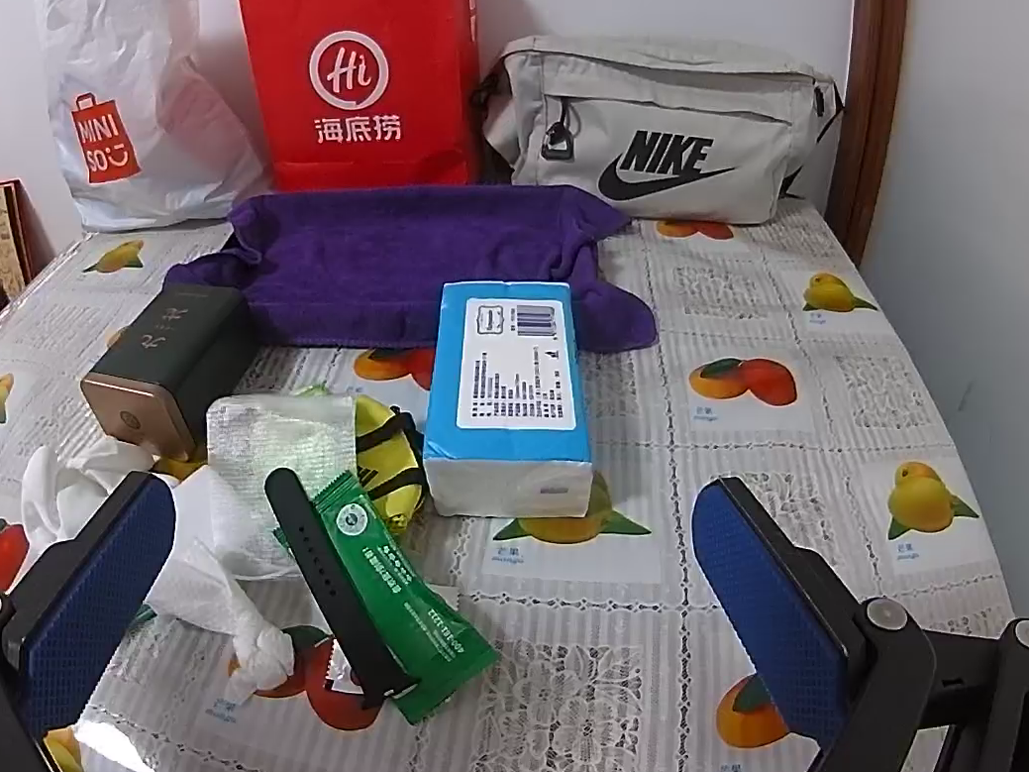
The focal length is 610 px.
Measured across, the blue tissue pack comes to 85 mm.
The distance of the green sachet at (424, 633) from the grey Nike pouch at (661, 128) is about 491 mm.
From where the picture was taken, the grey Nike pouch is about 550 mm away.
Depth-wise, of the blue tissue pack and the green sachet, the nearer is the green sachet.
